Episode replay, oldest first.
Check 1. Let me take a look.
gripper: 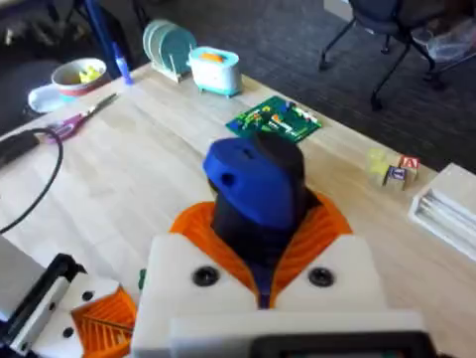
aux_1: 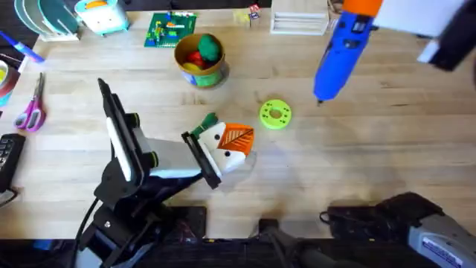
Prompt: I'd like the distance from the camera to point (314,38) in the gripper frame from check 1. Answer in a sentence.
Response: That's 3.07 meters.

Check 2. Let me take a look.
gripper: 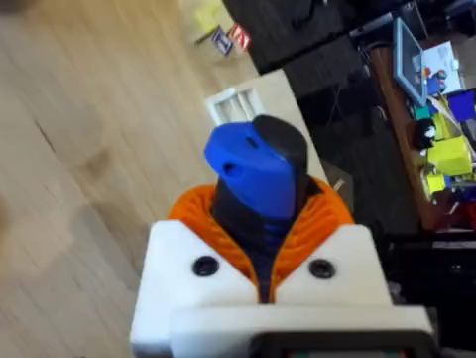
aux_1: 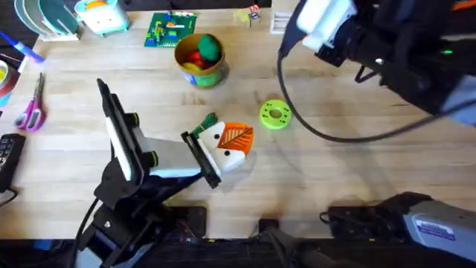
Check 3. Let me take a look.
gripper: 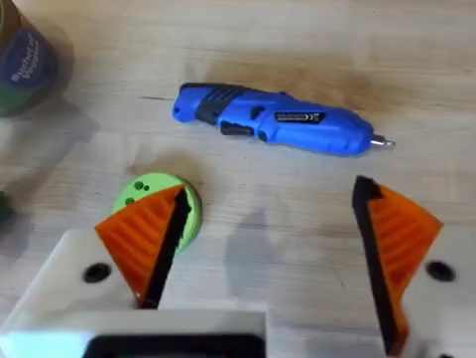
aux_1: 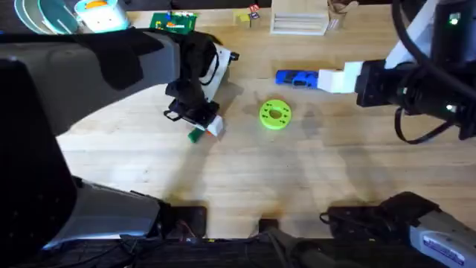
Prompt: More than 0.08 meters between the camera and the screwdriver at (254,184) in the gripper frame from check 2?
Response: Yes.

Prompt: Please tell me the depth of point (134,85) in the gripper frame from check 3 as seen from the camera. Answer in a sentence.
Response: It's about 0.44 meters away.

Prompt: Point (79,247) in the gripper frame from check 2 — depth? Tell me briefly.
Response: Estimated at 0.32 meters.

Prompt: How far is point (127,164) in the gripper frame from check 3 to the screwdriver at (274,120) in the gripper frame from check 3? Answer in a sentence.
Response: That's roughly 0.18 meters.

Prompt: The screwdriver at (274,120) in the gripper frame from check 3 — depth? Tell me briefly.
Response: Somewhere near 0.36 meters.

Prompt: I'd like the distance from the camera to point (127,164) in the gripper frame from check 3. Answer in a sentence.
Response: The depth is 0.42 meters.

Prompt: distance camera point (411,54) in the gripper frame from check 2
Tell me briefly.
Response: Around 1.49 meters.

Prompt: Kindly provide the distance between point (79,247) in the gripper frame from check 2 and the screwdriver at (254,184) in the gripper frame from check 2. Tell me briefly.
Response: About 0.22 meters.

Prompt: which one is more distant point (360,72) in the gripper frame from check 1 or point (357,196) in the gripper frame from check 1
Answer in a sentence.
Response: Point (360,72) in the gripper frame from check 1 is the more distant one.

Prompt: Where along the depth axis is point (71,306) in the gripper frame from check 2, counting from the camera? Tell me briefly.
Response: Somewhere near 0.30 meters.

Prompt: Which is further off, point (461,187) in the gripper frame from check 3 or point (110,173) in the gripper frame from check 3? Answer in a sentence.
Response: Point (110,173) in the gripper frame from check 3 is the farther one.

